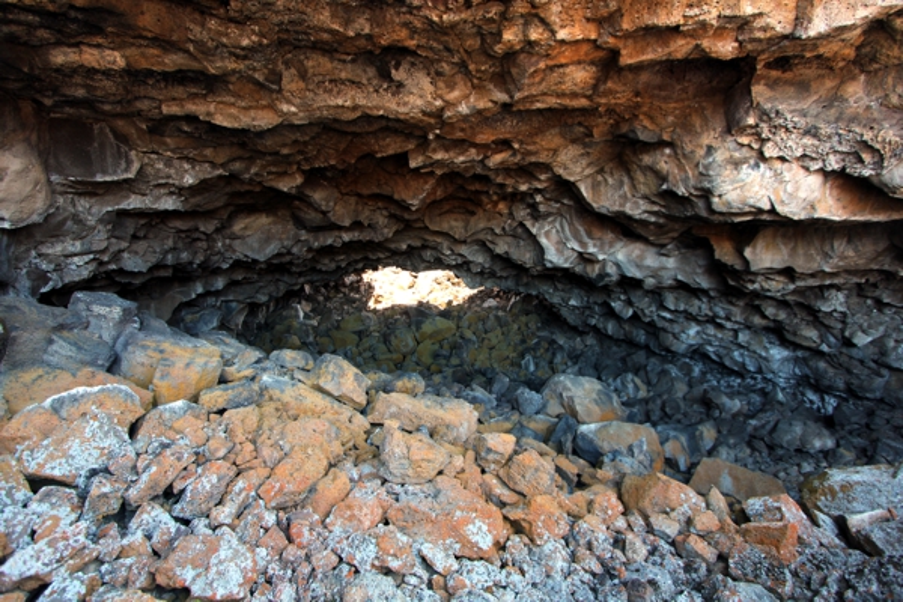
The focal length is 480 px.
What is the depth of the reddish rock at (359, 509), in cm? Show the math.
Opposite edges: (328, 530), (379, 480)
Physical size ≈ 36.2 cm
Size in the image = √((379 − 328)² + (530 − 480)²) = 71 px
Distance from the camera = focal length × physical size / size in the image = 480 × 36.2 / 71 = 244.7 cm
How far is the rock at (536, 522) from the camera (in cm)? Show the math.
Opposite edges: (510, 522), (558, 501)
Physical size ≈ 28.7 cm
Size in the image = √((558 − 510)² + (522 − 501)²) = 52 px
Distance from the camera = focal length × physical size / size in the image = 480 × 28.7 / 52 = 264.9 cm
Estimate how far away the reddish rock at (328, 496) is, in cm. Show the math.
Opposite edges: (347, 473), (311, 511)
Physical size ≈ 27.3 cm
Size in the image = √((347 − 311)² + (511 − 473)²) = 52 px
Distance from the camera = focal length × physical size / size in the image = 480 × 27.3 / 52 = 252.0 cm
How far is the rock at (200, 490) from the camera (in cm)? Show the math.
Opposite edges: (228, 462), (182, 518)
Physical size ≈ 35.5 cm
Size in the image = √((228 − 182)² + (518 − 462)²) = 72 px
Distance from the camera = focal length × physical size / size in the image = 480 × 35.5 / 72 = 236.7 cm
